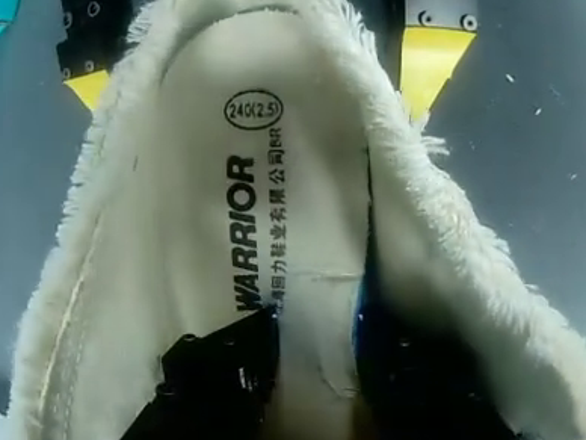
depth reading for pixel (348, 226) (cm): 9.5
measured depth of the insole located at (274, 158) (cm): 9.6
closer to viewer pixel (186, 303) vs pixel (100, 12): pixel (100, 12)
